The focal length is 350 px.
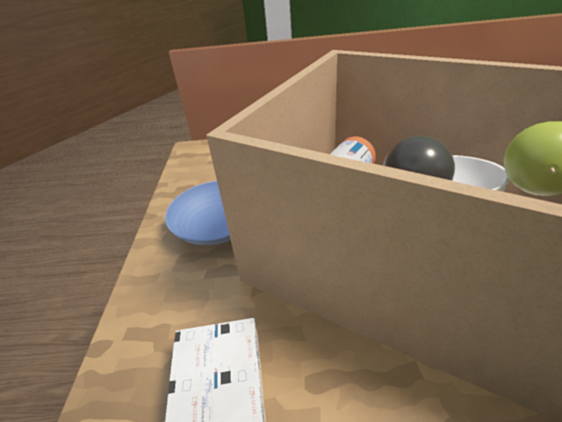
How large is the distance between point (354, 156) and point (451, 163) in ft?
0.468

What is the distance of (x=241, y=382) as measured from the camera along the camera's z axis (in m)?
0.331

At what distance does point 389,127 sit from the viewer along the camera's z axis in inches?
21.37

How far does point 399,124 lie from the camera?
0.531 meters

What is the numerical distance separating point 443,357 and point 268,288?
0.211 m

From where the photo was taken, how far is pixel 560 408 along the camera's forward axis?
0.307m

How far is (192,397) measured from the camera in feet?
1.064

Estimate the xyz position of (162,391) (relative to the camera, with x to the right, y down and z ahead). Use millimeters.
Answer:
(-126, 192, 368)

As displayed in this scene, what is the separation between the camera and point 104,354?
0.406 m

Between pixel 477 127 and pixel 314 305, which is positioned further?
pixel 477 127

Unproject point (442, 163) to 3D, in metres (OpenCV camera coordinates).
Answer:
(0.146, -0.043, 0.313)

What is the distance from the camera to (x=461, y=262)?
0.271m

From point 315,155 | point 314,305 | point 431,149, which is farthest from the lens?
point 314,305

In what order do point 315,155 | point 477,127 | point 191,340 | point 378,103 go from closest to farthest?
point 315,155 < point 191,340 < point 477,127 < point 378,103

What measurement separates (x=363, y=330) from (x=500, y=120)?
32.8 cm

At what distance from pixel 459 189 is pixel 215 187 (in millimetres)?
439

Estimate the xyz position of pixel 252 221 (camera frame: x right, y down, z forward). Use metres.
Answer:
(-0.032, 0.012, 0.382)

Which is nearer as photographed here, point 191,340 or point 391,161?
point 391,161

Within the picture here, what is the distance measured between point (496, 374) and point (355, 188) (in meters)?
0.226

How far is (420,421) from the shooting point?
32.7 centimetres

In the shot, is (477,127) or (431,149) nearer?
(431,149)

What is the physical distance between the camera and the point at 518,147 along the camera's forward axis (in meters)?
0.340

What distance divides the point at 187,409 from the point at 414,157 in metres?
0.309
